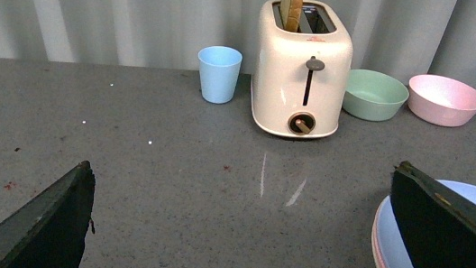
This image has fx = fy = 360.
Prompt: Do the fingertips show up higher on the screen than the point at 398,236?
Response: yes

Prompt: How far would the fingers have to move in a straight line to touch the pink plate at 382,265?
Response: approx 324 millimetres

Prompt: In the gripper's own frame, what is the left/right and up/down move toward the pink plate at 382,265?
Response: right 160 millimetres and down 243 millimetres

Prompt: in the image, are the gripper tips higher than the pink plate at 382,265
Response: yes

